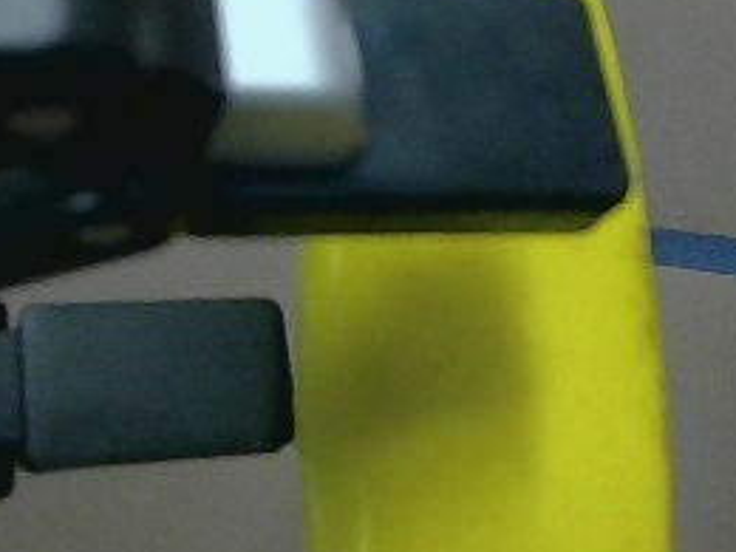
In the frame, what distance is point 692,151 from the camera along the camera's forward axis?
0.358 m

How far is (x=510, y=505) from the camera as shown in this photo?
4.84 inches

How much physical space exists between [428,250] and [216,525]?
0.284 m

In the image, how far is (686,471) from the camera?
1.131 feet

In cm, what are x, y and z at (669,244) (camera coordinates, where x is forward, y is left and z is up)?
(35.7, -8.1, 0.9)

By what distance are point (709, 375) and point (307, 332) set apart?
0.235 metres

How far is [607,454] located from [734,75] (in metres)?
0.254

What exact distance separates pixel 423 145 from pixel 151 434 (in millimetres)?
81

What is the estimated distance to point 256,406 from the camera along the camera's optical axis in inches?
6.97

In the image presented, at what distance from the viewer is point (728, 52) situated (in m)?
0.359

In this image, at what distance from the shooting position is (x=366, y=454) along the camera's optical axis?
125 millimetres

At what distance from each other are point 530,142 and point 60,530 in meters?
0.338

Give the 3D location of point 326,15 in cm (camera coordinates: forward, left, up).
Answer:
(9.3, 0.3, 1.9)

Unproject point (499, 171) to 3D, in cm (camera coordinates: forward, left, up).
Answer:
(10.8, -1.1, 0.9)

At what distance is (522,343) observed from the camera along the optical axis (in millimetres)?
125

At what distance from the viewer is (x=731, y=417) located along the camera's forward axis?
0.342 meters

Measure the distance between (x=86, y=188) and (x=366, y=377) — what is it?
0.041 meters

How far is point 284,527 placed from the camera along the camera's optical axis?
1.268 ft
